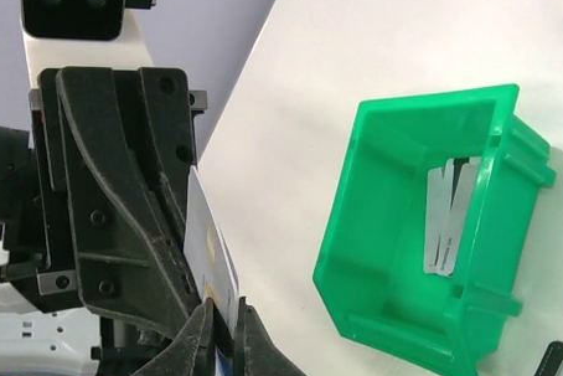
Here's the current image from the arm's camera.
Pulling the bin near 393,299 to centre it in the picture: is the trailing edge its left or right side? Answer: right
After a horizontal flip (left swapped with right), which half of the image would the bin near 393,299 be in, right or left? Answer: left
